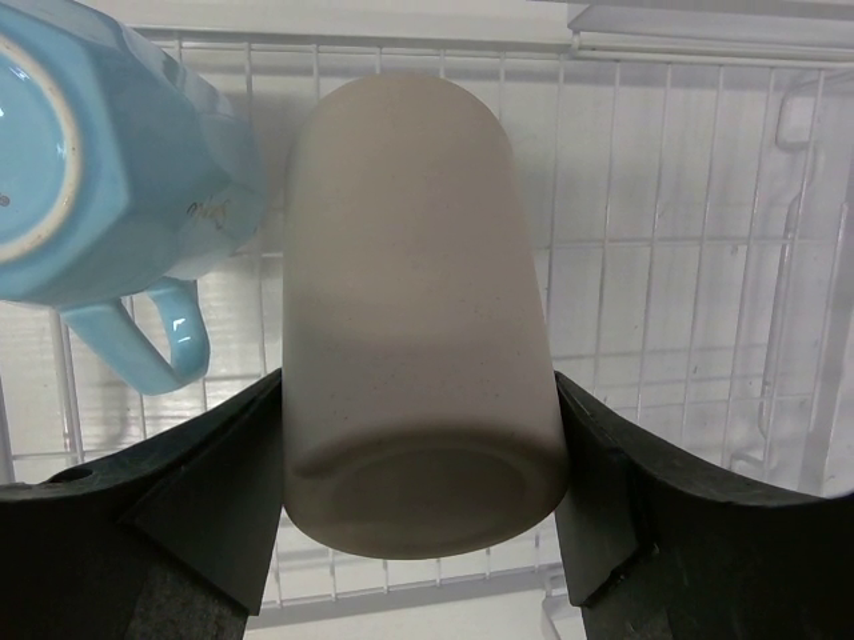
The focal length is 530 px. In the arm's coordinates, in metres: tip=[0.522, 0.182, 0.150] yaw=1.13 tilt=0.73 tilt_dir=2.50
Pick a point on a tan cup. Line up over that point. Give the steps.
Tan cup: at (424, 447)
Going straight down, the gripper lands at: (418, 382)
Gap right in the picture ≈ -0.005 m
Gap up in the picture ≈ 0.002 m
Picture right, in the arm's axes = (cos(yaw), sin(yaw)) = (cos(1.13), sin(1.13)) = (0.427, 0.904)
Picture up, in the arm's axes = (-sin(yaw), cos(yaw)) = (-0.904, 0.427)
Move = gap right * picture right + gap up * picture up = -0.005 * (0.427, 0.904) + 0.002 * (-0.904, 0.427) = (-0.004, -0.004) m
Target = tip + move = (0.522, 0.182) + (-0.004, -0.004) = (0.518, 0.178) m
Distance to move = sqrt((-0.004)^2 + (-0.004)^2) = 0.006 m
Lined up before the move (within 0.02 m)? 0.006 < 0.02, so yes
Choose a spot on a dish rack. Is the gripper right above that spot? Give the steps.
Dish rack: at (686, 170)
Going straight down, the gripper lands at: (418, 382)
Gap right in the picture ≈ 0.169 m
Gap up in the picture ≈ 0.076 m
Picture right, in the arm's axes = (cos(yaw), sin(yaw)) = (cos(1.13), sin(1.13)) = (0.427, 0.904)
Picture up, in the arm's axes = (-sin(yaw), cos(yaw)) = (-0.904, 0.427)
Move = gap right * picture right + gap up * picture up = 0.169 * (0.427, 0.904) + 0.076 * (-0.904, 0.427) = (0.003, 0.185) m
Target = tip + move = (0.522, 0.182) + (0.003, 0.185) = (0.525, 0.367) m
Distance to move = sqrt(0.003^2 + 0.185^2) = 0.185 m
Lined up (within 0.02 m)? 0.185 >= 0.02, so no
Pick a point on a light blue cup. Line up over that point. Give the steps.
Light blue cup: at (131, 176)
Going straight down, the gripper lands at: (418, 382)
Gap right in the picture ≈ -0.064 m
Gap up in the picture ≈ 0.055 m
Picture right, in the arm's axes = (cos(yaw), sin(yaw)) = (cos(1.13), sin(1.13)) = (0.427, 0.904)
Picture up, in the arm's axes = (-sin(yaw), cos(yaw)) = (-0.904, 0.427)
Move = gap right * picture right + gap up * picture up = -0.064 * (0.427, 0.904) + 0.055 * (-0.904, 0.427) = (-0.077, -0.034) m
Target = tip + move = (0.522, 0.182) + (-0.077, -0.034) = (0.445, 0.148) m
Distance to move = sqrt((-0.077)^2 + (-0.034)^2) = 0.084 m
Lined up before the move (within 0.02 m)? 0.084 >= 0.02, so no
